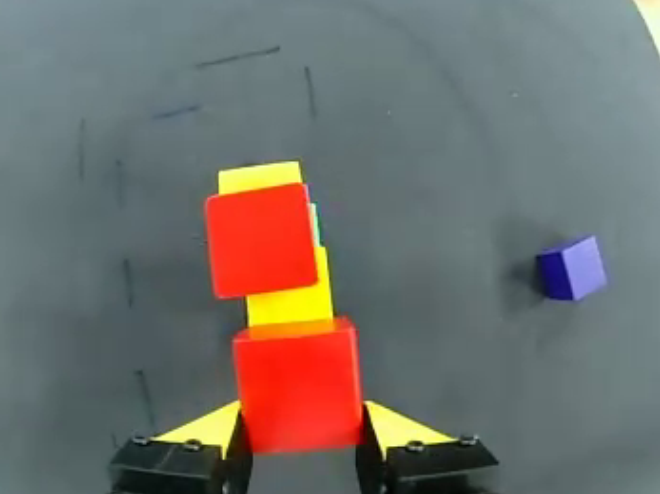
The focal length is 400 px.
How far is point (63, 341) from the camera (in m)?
0.234
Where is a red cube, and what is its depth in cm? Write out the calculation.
Position in the image: (297, 386)
Endpoints: (239, 393), (360, 380)
Size in pixels = sqrt((360 - 239)^2 + (393 - 380)^2) = 122 px
Real size ≈ 3.1 cm
Distance from the camera = focal length * real size / size in pixels = 400 * 3.1 / 122 = 10.2 cm
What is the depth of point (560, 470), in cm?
20.9
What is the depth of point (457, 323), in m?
0.223
